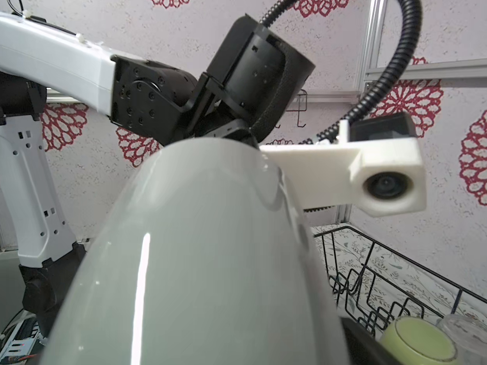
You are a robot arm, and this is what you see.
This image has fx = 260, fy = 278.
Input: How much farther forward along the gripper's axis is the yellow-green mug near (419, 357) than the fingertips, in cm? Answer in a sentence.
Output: The axial distance from the jaws to the yellow-green mug near (419, 357) is 10.1cm.
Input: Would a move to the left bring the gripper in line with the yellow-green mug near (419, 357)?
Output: no
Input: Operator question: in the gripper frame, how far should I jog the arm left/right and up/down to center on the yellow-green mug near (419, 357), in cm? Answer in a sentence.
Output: Aligning the claw with the yellow-green mug near (419, 357) in the end effector's frame takes 21.2cm to the right and 18.3cm down.
